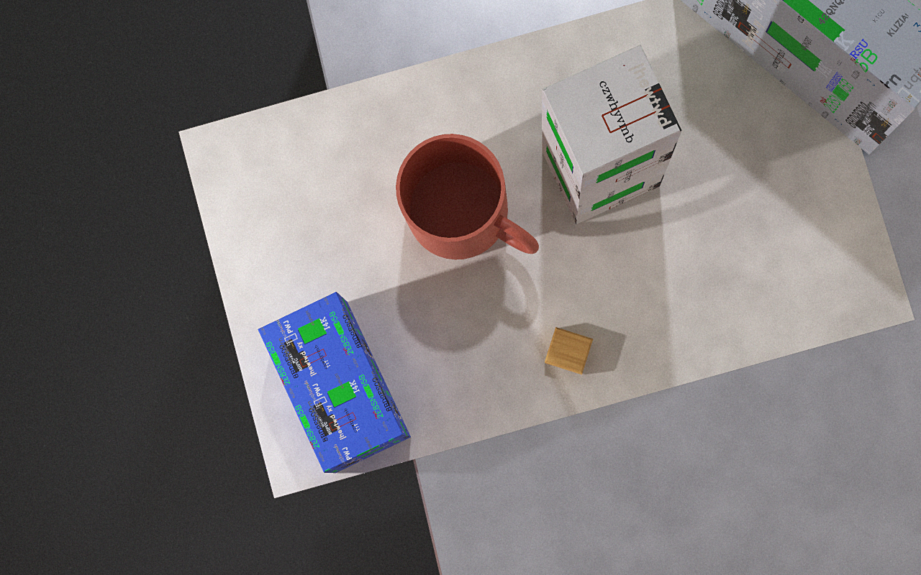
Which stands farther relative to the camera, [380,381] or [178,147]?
[178,147]

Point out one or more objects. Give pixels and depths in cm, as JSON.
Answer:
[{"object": "mug", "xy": [457, 198], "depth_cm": 139.3}]

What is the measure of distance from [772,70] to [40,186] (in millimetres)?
1300

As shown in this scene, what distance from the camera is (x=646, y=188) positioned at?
1.368 m

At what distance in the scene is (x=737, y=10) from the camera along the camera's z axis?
132.0cm

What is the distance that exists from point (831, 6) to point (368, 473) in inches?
48.75

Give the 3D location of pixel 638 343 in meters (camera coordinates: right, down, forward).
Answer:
(0.144, 0.045, 1.377)

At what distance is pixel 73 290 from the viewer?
7.734 ft

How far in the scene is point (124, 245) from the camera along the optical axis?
2361 millimetres

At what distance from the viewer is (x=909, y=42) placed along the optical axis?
1.220 meters

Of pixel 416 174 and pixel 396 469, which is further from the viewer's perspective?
pixel 396 469

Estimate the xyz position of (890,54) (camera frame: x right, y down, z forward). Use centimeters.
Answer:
(30.8, -16.7, 122.0)

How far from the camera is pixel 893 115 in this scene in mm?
1259

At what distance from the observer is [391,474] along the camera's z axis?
7.570 ft

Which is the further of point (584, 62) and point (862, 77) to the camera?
point (584, 62)

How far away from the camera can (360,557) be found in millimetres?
2297

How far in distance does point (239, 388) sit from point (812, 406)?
1129mm

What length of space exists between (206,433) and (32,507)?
0.259 metres
